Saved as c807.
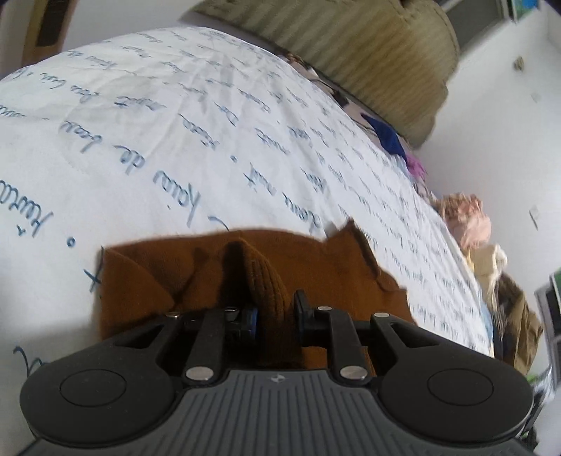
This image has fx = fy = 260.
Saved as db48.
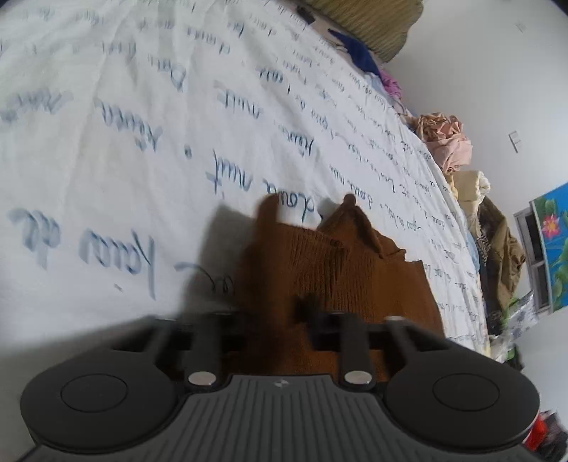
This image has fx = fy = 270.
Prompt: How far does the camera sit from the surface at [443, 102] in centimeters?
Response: 171.7 centimetres

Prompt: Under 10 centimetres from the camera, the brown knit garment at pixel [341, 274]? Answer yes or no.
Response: No

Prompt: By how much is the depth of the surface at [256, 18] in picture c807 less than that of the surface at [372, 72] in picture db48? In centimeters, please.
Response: 18.3 centimetres

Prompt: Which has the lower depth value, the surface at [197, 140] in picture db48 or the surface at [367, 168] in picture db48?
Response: The surface at [197, 140] in picture db48

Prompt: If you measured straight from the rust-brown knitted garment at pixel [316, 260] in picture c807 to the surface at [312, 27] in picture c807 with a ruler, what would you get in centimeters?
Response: 101.0 centimetres

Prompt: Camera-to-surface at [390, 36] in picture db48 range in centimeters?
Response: 136.3 centimetres

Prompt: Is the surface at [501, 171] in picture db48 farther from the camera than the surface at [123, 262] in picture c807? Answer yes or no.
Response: Yes

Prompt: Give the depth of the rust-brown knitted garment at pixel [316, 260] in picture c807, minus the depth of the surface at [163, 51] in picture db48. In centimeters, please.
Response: 8.3 centimetres

